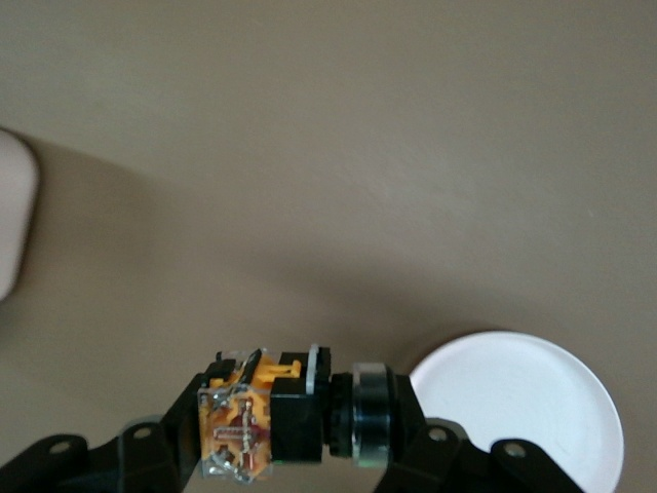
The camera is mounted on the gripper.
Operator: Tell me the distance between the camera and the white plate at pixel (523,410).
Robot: It's about 35.2 centimetres away.
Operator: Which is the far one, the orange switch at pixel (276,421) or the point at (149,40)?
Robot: I think the point at (149,40).
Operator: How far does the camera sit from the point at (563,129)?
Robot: That's 34.0 centimetres.
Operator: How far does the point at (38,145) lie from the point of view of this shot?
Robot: That's 43.4 centimetres.
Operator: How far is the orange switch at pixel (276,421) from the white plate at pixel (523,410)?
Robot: I'd say 30.9 centimetres.
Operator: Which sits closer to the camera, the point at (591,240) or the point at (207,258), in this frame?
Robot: The point at (591,240) is in front.
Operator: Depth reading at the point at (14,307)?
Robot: Its depth is about 44.6 centimetres.
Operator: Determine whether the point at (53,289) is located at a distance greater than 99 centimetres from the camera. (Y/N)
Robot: N.
